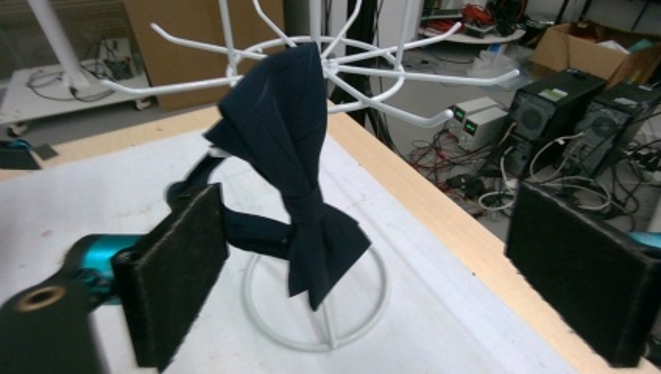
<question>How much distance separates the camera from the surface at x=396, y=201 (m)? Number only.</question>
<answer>0.405</answer>
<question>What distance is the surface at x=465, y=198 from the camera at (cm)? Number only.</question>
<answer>139.7</answer>
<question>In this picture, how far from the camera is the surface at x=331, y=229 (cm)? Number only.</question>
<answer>17.1</answer>
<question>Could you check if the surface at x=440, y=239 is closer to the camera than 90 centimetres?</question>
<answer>yes</answer>
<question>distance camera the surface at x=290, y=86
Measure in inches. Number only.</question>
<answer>4.4</answer>
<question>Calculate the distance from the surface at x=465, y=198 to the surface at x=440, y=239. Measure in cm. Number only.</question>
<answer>110.2</answer>
